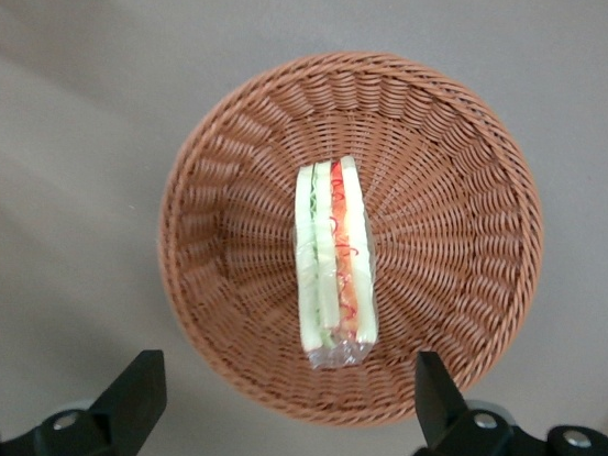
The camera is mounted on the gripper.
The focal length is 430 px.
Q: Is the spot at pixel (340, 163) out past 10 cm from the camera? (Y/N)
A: Y
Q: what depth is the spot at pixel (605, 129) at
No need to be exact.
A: around 34 cm
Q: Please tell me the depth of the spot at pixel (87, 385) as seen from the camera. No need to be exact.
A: around 42 cm
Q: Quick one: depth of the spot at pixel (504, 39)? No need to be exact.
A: around 34 cm
